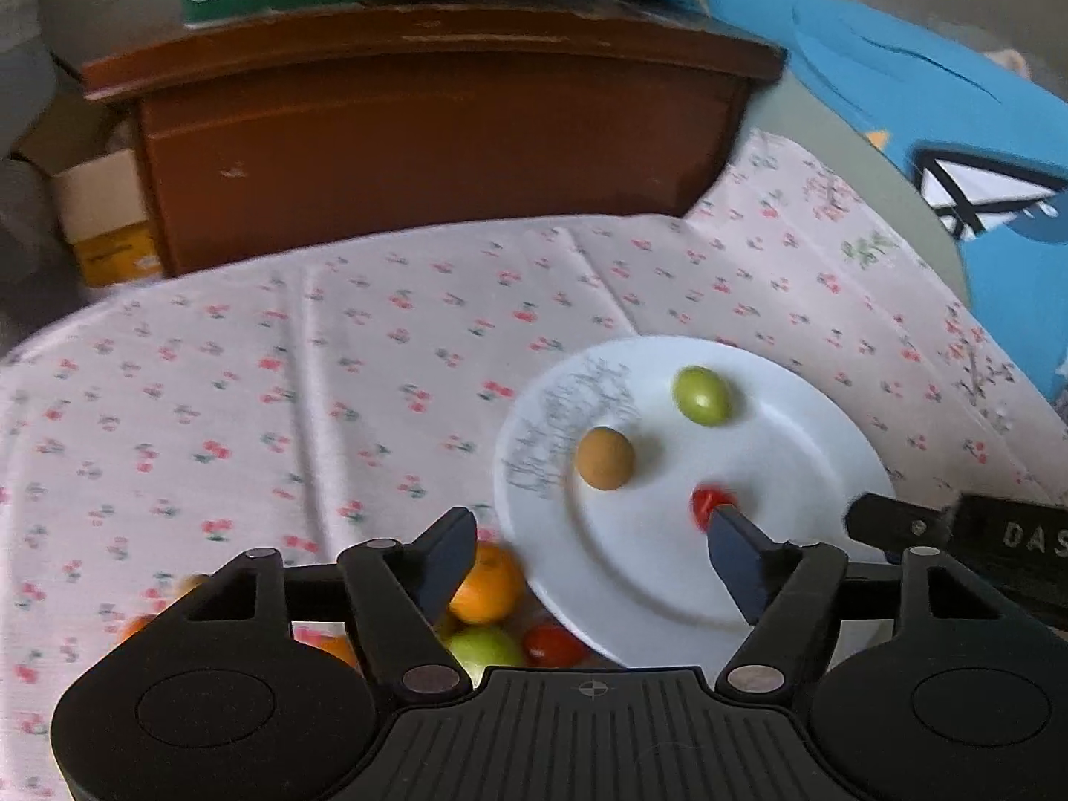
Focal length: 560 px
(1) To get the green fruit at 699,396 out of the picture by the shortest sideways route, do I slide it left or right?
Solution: right
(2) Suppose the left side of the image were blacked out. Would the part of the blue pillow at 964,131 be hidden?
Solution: no
